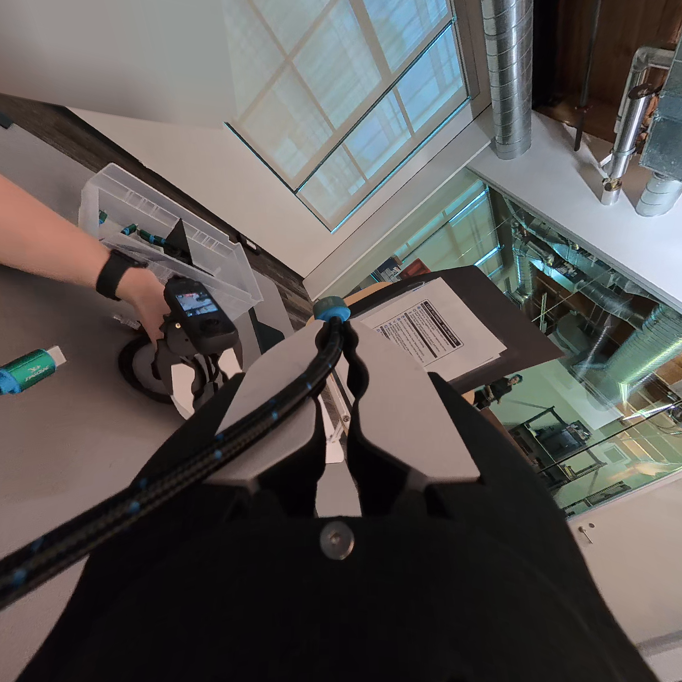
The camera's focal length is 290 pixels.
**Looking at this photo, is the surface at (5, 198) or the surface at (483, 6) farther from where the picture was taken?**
The surface at (483, 6).

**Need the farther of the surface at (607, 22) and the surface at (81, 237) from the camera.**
The surface at (607, 22).

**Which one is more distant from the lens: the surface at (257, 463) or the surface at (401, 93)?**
The surface at (401, 93).

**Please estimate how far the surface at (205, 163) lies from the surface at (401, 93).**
2.03 m.

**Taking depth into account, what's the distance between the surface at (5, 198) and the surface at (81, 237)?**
0.07 m.

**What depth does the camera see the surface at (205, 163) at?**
2.56 m.

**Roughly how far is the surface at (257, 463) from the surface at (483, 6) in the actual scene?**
3.28 m.

